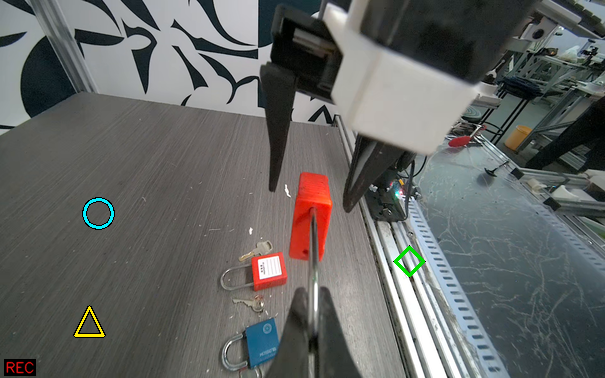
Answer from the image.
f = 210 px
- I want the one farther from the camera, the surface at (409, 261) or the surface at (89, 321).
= surface at (409, 261)
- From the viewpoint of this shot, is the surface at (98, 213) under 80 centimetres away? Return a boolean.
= True
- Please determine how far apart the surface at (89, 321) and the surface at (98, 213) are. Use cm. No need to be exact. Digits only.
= 16
